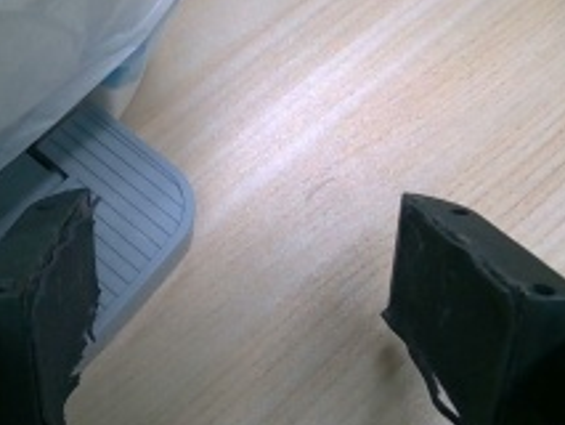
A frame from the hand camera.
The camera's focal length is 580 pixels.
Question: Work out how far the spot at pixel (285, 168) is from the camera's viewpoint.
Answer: 13.5 cm

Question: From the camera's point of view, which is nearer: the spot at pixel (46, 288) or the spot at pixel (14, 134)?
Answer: the spot at pixel (46, 288)

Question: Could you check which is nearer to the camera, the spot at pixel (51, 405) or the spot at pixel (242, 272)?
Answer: the spot at pixel (51, 405)

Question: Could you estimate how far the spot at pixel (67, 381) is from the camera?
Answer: 7.5 cm

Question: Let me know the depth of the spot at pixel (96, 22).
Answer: 9.0 cm

